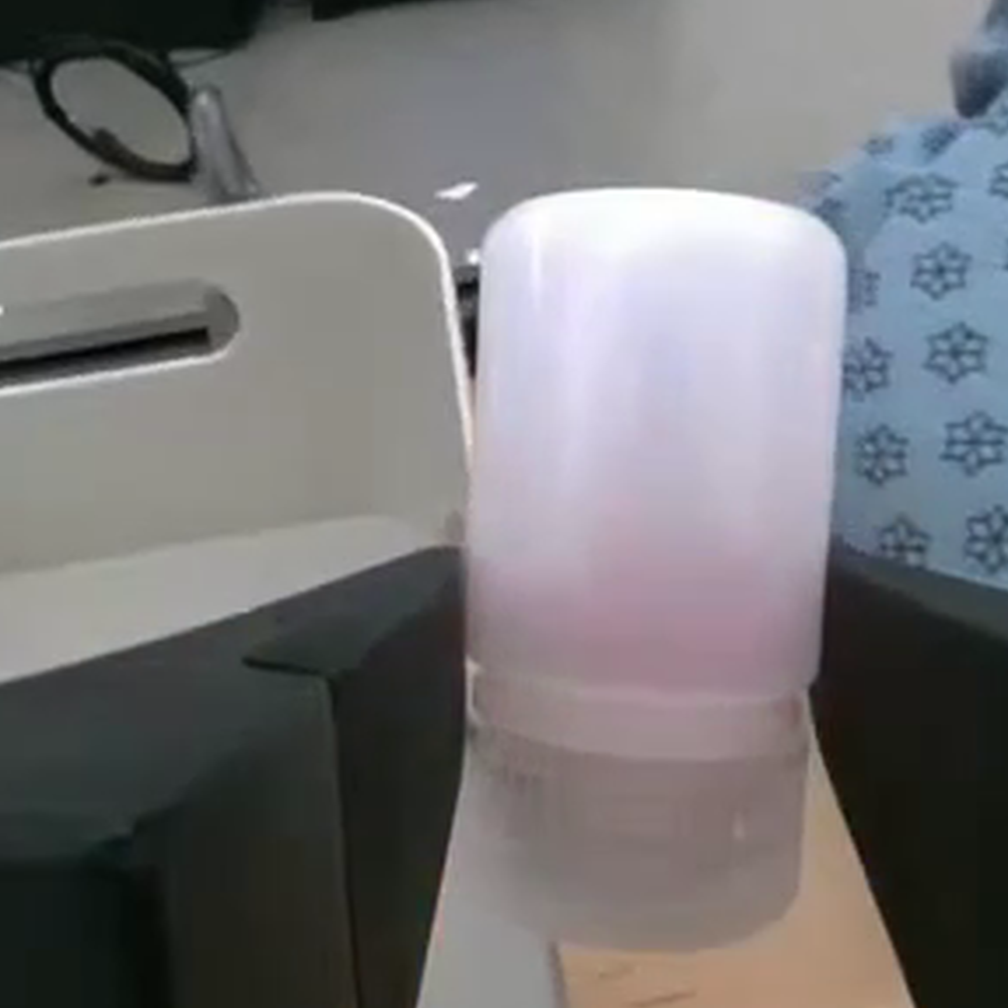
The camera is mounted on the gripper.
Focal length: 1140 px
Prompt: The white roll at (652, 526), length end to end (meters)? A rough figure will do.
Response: 0.06 meters

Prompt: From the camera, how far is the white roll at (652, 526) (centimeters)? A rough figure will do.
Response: 9 centimeters

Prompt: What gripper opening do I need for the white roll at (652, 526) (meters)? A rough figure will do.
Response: 0.03 meters

